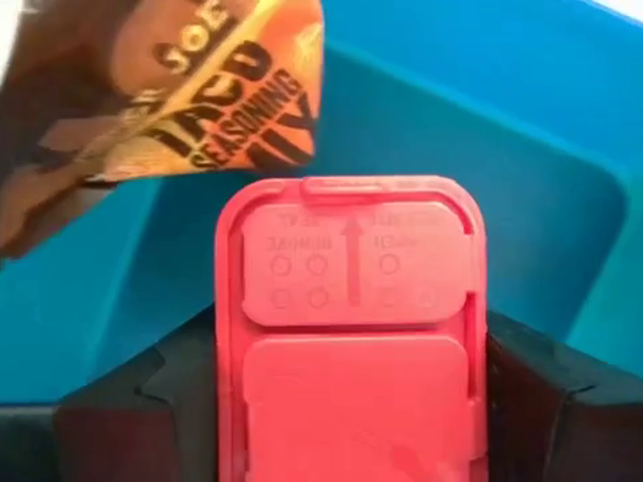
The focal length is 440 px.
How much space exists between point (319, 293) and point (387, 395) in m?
0.021

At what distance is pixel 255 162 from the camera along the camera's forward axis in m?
0.116

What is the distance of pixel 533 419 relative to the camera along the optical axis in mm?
68

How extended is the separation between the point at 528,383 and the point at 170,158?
3.43 inches

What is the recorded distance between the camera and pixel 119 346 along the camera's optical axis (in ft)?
0.546

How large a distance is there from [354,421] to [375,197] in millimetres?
39

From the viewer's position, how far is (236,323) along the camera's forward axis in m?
0.077

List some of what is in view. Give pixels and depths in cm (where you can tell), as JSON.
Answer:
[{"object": "red flip lid", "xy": [347, 308], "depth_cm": 7.6}, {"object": "brown taco seasoning packet", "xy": [148, 109]}]

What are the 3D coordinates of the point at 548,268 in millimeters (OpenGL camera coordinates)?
(86, -10, -169)

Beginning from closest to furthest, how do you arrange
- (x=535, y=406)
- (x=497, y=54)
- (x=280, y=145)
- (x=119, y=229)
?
(x=535, y=406) < (x=280, y=145) < (x=497, y=54) < (x=119, y=229)

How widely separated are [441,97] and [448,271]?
105mm

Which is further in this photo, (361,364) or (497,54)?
(497,54)

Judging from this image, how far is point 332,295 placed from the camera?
0.076 meters

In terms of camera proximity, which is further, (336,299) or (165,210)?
(165,210)

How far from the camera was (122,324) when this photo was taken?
0.165m

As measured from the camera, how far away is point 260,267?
76 millimetres

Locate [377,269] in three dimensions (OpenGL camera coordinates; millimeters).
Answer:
(10, -5, -77)

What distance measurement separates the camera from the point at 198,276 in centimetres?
16.4
